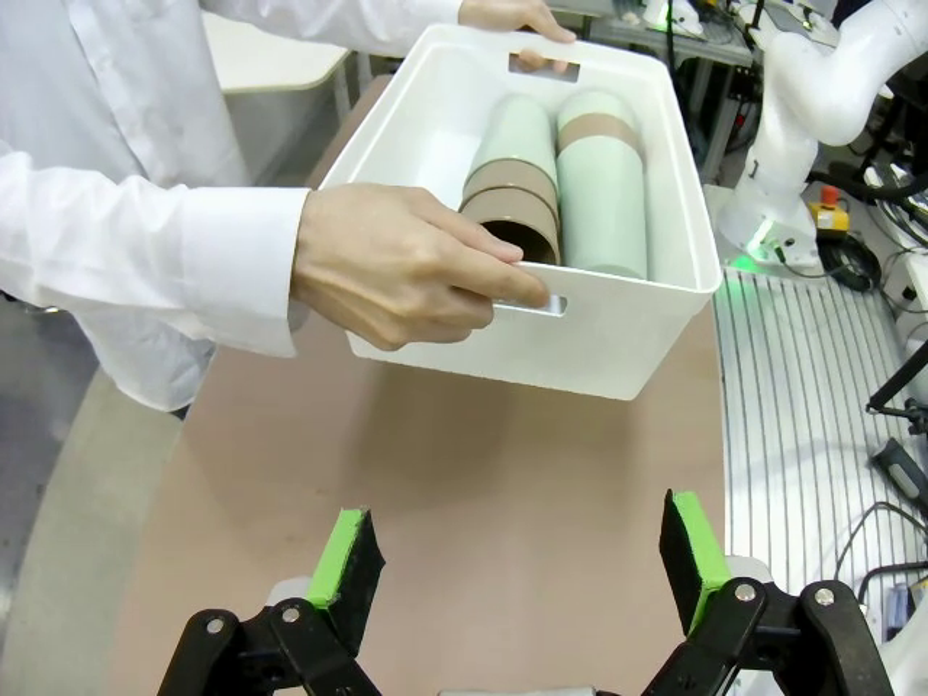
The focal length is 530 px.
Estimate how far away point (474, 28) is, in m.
0.476
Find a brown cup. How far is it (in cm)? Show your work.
Position in the image: (500, 173)
Edges: (468, 179), (555, 195)
Span in pixels = √((555 - 468)² + (195 - 179)²) = 88 px
Real span ≈ 7.3 cm
Distance from the camera = focal length × real span / span in pixels = 530 × 7.3 / 88 = 44.0 cm
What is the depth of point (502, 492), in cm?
50.4
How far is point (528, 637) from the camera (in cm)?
42.6
